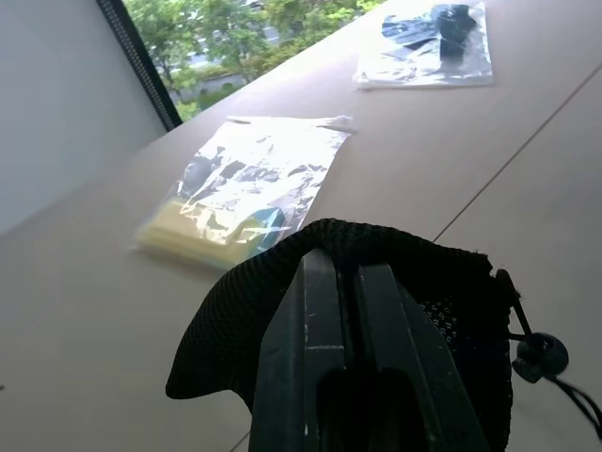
<question>Of the two, pixel (530,193) and pixel (545,56), which is closest to the camera?</question>
<answer>Pixel (530,193)</answer>
<question>Straight-line distance, pixel (293,216) to pixel (400,83)? Give it in mm. No need to be exact.</question>
<answer>~230 millimeters</answer>
<question>Which of these two is further from the camera: pixel (316,178), pixel (400,83)?</question>
<answer>Pixel (400,83)</answer>
